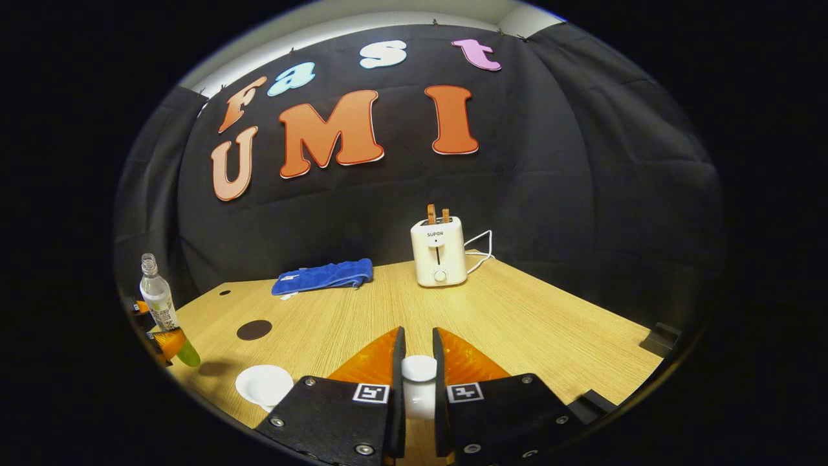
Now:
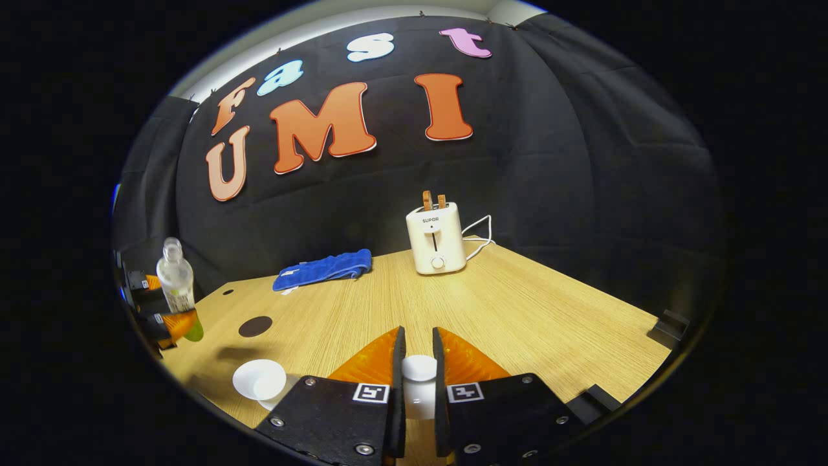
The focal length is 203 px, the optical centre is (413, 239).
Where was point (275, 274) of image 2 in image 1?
[274, 278]
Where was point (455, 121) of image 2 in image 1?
[462, 135]
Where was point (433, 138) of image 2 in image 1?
[440, 152]
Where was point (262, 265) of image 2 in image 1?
[262, 268]
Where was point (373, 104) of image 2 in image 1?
[383, 113]
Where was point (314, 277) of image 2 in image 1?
[314, 284]
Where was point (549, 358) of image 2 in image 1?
[547, 367]
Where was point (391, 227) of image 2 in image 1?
[393, 238]
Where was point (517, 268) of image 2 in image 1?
[517, 283]
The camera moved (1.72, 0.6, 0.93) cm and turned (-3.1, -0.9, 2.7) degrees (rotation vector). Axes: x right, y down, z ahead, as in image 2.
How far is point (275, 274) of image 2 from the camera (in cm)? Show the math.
Match in image 1: (274, 278)
Lens distortion: too large to triangulate
Depth ≈ 70.3 cm
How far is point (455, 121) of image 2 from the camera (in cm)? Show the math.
Match in image 1: (462, 135)
Lens distortion: too large to triangulate
Depth ≈ 58.8 cm
